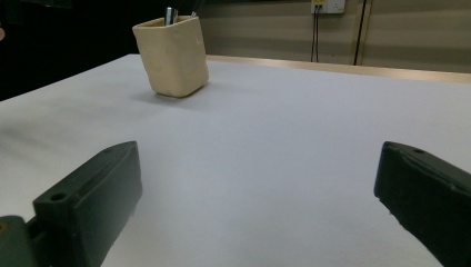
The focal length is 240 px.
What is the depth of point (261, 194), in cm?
20.5
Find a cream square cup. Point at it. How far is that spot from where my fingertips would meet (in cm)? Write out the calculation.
Where the fingertips would meet: pixel (254, 147), depth ~ 11.2 cm
Cream square cup: pixel (170, 45), depth ~ 33.4 cm
Forward = object depth - fingertip depth = 33.4 - 11.2 = 22.2 cm
Right of the fingertips ~ -9.8 cm
Down from the fingertips ~ -12.9 cm
Total distance = sqrt(forward**2 + right**2 + down**2) = sqrt(22.2**2 + (-9.8)**2 + (-12.9)**2) = 27.5 cm
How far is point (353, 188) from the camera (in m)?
0.198
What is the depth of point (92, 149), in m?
0.291
